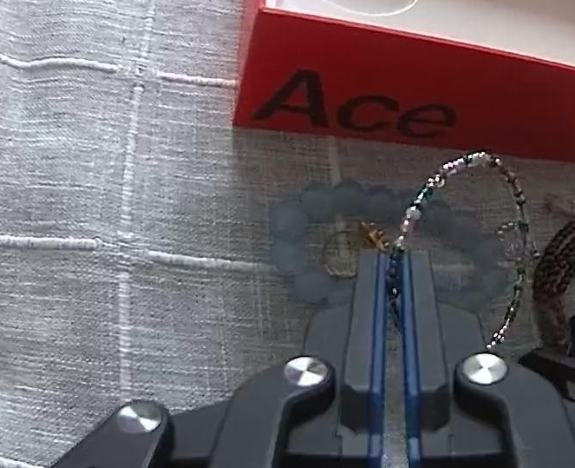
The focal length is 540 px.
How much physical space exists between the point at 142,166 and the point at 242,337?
2.53 inches

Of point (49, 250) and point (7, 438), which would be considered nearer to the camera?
point (7, 438)

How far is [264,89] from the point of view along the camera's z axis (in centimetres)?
16.6

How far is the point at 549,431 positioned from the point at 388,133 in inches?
5.57

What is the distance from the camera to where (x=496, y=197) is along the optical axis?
7.70 inches

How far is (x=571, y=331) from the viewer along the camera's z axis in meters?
0.180

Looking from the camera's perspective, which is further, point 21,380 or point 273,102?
point 273,102

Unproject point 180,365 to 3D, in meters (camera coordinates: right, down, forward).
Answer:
(-0.032, 0.039, 0.154)

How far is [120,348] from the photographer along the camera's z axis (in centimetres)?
15.2

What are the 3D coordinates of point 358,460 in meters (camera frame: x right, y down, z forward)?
(0.009, 0.033, 0.072)

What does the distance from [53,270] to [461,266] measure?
136 millimetres

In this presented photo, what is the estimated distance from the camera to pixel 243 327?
0.163 metres

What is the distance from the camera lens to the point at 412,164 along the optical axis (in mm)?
194

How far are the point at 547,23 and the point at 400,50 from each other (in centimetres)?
9.5

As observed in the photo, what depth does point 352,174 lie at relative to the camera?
0.188m

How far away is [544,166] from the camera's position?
207 millimetres

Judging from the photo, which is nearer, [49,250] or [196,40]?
[49,250]

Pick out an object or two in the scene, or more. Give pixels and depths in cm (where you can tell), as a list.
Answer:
- open red box (458, 108): 17.4 cm
- pale blue bead bracelet (293, 247)
- thin multicoloured bead bracelet (512, 180)
